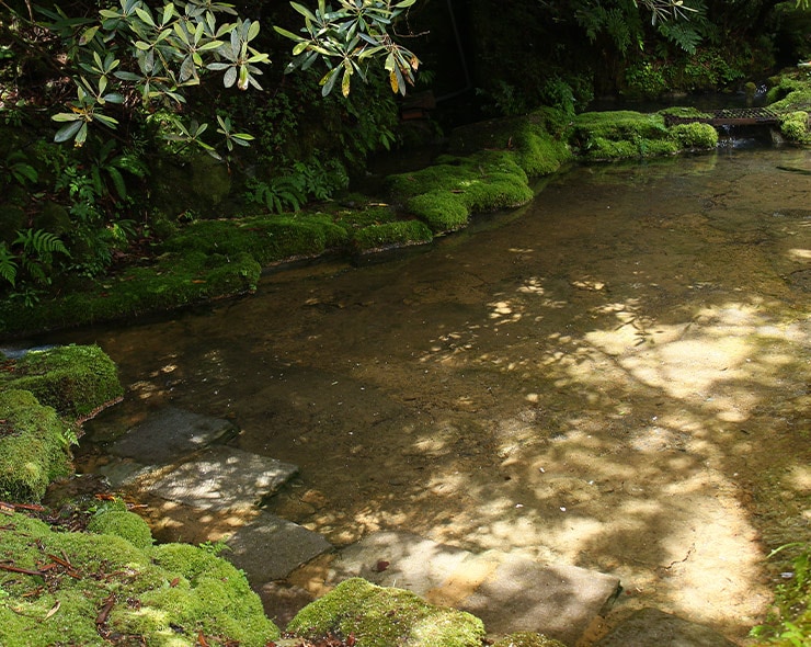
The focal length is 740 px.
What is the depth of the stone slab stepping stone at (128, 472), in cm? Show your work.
Opposite edges: (107, 483), (152, 466)
True span: about 31.1 cm
Span in the image = sqrt((152 - 107)^2 + (483 - 466)^2) = 48 px
Distance = focal length * true span / span in the image = 740 * 31.1 / 48 = 479.5 cm
